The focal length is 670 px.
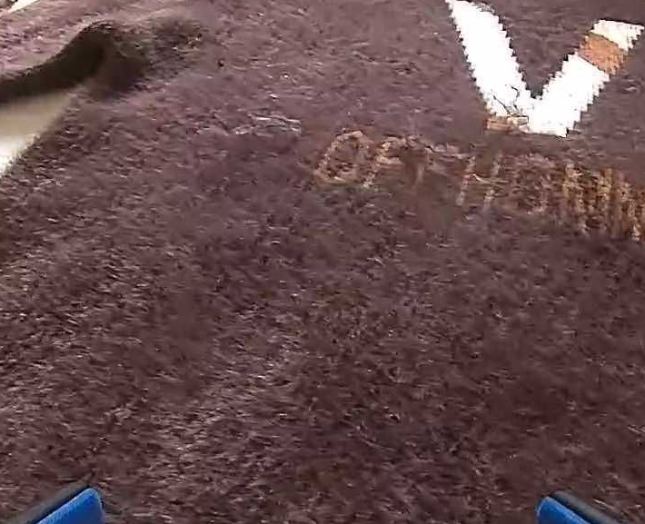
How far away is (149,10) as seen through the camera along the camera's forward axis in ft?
1.206

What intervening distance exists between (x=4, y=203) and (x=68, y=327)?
0.078 metres

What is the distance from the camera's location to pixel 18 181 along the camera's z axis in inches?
10.81

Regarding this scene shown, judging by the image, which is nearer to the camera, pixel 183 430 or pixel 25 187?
pixel 183 430

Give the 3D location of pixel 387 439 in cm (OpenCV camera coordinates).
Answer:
(1.8, 4.9, 18.2)

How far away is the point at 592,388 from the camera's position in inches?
7.30

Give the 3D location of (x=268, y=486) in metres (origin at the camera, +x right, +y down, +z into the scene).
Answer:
(-0.015, 0.061, 0.178)

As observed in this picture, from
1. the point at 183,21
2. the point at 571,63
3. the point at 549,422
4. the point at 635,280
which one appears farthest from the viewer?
the point at 183,21

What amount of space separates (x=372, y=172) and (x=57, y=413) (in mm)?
143

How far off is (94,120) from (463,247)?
0.181 meters

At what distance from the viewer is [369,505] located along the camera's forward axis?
171 mm

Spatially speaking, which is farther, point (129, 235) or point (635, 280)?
point (129, 235)

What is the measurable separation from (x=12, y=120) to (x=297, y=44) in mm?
158

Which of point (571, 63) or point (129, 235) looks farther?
point (571, 63)

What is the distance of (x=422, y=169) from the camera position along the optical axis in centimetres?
25.5

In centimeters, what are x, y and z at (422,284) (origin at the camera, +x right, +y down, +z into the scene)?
(3.2, 0.7, 21.7)

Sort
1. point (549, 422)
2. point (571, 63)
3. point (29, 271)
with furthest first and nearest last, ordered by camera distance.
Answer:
point (571, 63) → point (29, 271) → point (549, 422)

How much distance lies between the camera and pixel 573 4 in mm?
342

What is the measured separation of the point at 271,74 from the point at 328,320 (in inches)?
6.01

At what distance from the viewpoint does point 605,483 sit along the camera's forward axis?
0.543 feet

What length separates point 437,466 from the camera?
17.6 cm

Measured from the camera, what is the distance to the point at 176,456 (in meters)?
0.187

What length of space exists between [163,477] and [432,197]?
13.5 cm
